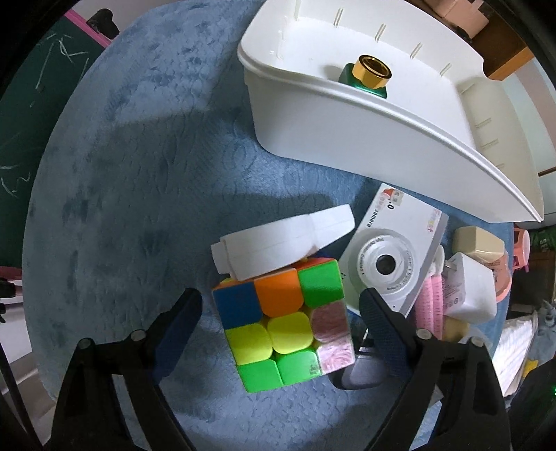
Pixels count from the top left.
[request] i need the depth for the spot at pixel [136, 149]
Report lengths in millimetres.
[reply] 133
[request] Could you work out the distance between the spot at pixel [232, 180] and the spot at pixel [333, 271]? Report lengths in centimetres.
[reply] 9.1
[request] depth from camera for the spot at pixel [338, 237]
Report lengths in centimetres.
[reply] 11.5
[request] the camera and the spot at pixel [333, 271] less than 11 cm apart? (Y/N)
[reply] Y
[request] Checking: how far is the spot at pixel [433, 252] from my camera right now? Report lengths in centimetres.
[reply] 11.0
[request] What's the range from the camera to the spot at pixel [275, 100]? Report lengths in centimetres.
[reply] 7.8
